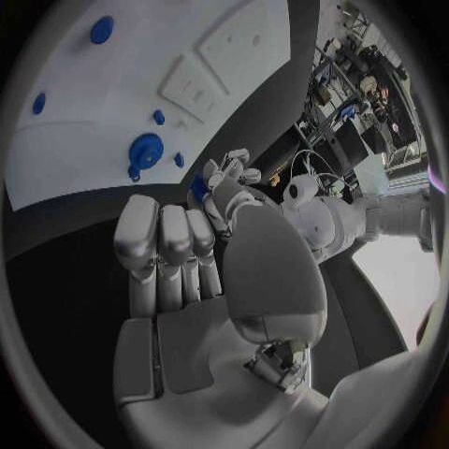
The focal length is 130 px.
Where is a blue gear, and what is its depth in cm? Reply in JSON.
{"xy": [142, 151], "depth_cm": 16.1}
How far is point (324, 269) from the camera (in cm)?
187.0
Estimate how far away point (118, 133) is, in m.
0.121
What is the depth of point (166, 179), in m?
0.290
